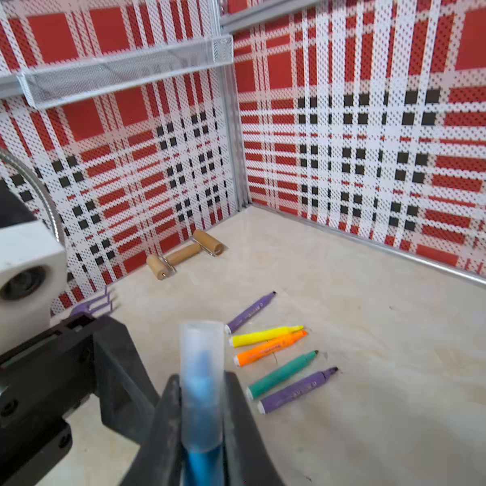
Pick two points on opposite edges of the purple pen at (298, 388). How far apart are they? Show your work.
Real span ≈ 12.4 cm
Opposite edges: (259, 409), (338, 368)
Span in the image = √((338 − 259)² + (409 − 368)²) = 89 px
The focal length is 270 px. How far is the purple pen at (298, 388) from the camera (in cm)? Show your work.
Distance from the camera = focal length × real span ÷ span in the image = 270 × 12.4 ÷ 89 = 37.6 cm
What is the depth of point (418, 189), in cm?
52.3
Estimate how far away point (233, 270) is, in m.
0.607
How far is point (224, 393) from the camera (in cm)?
8.3
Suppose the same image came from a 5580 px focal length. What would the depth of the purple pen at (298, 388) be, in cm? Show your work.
Distance from the camera = focal length × real span ÷ span in the image = 5580 × 12.4 ÷ 89 = 777.4 cm
